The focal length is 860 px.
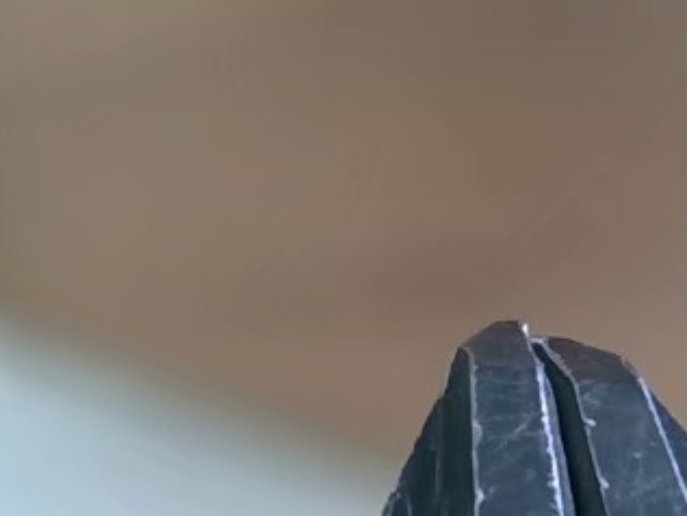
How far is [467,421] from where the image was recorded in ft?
0.232

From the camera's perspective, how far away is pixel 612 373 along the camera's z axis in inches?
2.89

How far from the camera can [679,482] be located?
6.3 centimetres

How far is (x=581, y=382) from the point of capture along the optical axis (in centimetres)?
7.2

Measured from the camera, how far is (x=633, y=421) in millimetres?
67
